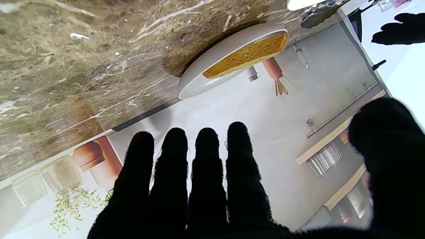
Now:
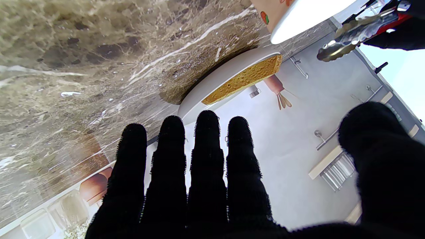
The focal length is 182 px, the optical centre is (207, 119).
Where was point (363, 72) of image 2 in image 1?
[361, 68]
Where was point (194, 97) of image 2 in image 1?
[196, 68]
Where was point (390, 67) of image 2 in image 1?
[388, 65]
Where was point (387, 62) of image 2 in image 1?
[385, 60]
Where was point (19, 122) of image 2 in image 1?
[25, 60]
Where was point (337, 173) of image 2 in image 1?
[323, 161]
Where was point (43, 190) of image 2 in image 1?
[38, 148]
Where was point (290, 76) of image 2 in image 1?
[290, 64]
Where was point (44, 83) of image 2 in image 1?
[56, 17]
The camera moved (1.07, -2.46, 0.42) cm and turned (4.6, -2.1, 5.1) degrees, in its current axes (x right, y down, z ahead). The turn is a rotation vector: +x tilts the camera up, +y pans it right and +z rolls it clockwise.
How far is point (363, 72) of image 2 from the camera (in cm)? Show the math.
Match in image 1: (361, 68)
Lens distortion: small
Without the rotation = (361, 68) rotated by (-4.6, 2.1, -5.1) degrees = (365, 68)
Shift in y = 68 - 72 = -4 px, too small to triangulate
Estimated depth ≈ 82.8 cm
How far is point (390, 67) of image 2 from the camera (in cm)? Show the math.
Match in image 1: (388, 65)
Lens distortion: too large to triangulate
Estimated depth ≈ 85.7 cm
